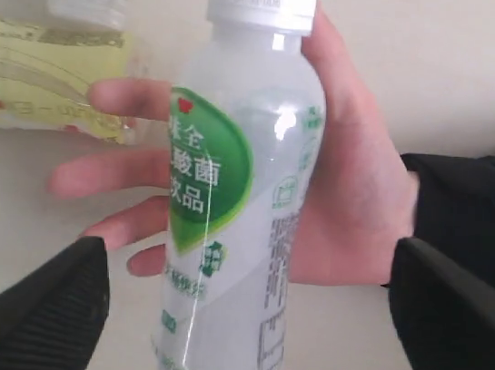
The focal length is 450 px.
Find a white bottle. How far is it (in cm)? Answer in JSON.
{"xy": [248, 109], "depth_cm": 14.8}
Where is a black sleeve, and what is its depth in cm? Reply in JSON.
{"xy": [479, 204], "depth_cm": 22.0}
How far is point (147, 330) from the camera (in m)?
0.317
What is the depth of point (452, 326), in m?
0.089
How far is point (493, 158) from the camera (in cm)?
26.3
